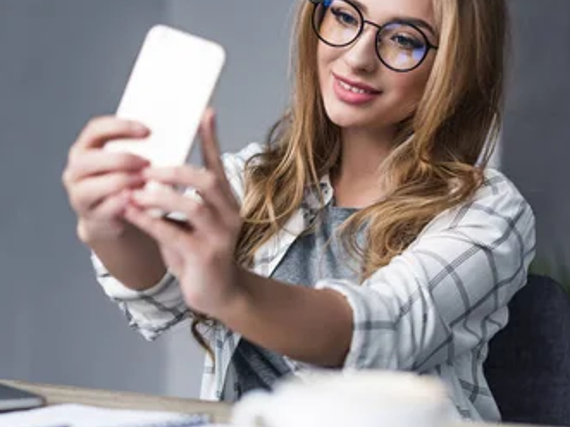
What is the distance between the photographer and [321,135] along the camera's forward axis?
2.12 meters

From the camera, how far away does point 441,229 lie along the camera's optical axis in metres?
1.84

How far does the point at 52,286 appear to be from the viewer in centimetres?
389

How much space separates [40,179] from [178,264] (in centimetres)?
257

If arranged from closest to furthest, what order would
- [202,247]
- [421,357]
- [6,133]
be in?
[202,247], [421,357], [6,133]

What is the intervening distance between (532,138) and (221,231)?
328cm

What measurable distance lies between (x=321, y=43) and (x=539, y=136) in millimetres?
2582

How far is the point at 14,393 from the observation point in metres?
1.40

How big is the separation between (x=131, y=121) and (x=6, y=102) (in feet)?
8.30

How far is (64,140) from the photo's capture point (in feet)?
12.6

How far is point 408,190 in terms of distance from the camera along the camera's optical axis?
1.96 m

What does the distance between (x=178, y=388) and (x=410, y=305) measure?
8.80ft

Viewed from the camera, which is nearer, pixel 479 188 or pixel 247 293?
pixel 247 293

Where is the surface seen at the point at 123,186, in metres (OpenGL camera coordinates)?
(-0.15, 0.02, -1.24)

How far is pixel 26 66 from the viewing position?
3.73 metres

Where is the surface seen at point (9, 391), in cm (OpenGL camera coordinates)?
(-28, -18, -141)

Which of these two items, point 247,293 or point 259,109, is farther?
point 259,109

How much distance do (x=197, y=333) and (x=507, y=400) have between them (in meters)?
0.44

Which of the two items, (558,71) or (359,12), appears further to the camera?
(558,71)

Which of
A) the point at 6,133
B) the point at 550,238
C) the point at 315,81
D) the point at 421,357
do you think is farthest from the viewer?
the point at 550,238

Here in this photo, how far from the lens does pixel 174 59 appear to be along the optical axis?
1218 mm

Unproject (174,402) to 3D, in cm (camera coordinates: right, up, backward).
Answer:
(-12, -20, -145)

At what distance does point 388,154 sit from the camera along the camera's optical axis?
2.08 meters
